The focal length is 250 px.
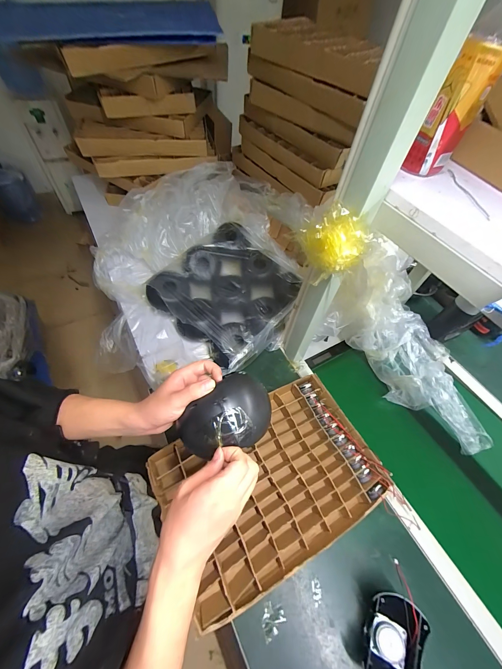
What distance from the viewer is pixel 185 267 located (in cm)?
77.7

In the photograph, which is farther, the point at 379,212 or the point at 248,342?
the point at 248,342

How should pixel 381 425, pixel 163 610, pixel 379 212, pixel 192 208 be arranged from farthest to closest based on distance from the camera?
pixel 192 208, pixel 381 425, pixel 379 212, pixel 163 610

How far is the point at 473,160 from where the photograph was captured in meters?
0.42

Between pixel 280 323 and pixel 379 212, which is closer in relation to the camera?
pixel 379 212

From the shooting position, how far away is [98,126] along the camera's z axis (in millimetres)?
980

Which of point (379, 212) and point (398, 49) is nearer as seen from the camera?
point (398, 49)

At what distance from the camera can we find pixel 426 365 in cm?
77.6

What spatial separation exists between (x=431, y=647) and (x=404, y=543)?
0.15 m

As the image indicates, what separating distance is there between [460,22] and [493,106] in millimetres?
232

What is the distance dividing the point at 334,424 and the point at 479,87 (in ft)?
2.02

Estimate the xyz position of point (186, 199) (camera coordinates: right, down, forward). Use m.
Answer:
(-0.225, -0.470, 0.881)

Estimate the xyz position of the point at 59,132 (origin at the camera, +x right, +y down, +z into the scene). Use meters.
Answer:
(-1.480, -1.557, 1.960)

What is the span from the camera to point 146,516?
1.311 ft

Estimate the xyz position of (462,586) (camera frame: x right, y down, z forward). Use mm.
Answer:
(429, 510, 513)

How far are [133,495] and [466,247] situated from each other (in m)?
0.58

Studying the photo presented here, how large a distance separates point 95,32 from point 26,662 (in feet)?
4.04

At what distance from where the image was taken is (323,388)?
0.68 m

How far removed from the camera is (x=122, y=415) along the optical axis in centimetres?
33.3

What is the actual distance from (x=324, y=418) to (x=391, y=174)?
52.1cm

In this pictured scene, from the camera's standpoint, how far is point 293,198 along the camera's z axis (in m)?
0.89

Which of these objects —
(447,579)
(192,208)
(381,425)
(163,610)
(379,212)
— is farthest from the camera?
(192,208)

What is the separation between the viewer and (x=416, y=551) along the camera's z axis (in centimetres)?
53.7
